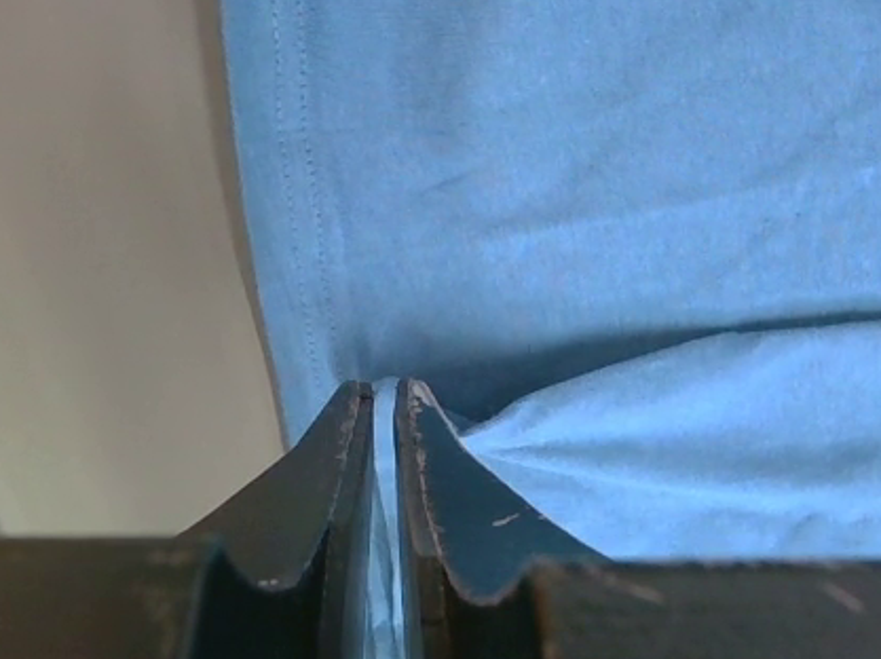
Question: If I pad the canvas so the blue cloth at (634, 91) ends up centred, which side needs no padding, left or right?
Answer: left

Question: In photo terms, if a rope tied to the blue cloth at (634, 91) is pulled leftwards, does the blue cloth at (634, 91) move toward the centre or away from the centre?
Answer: toward the centre

